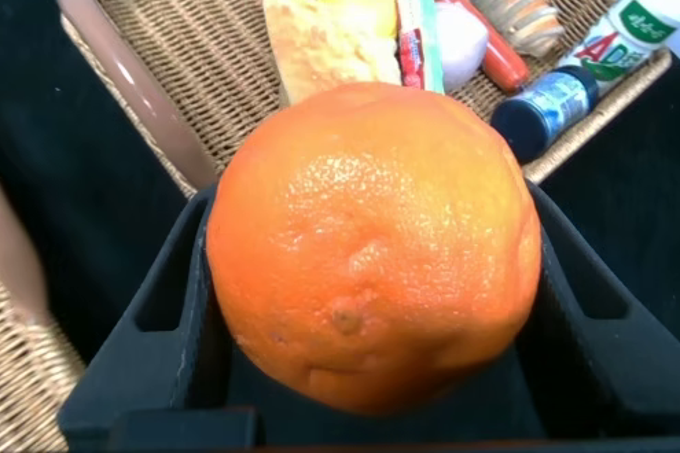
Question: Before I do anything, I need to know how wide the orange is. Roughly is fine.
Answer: 6 cm

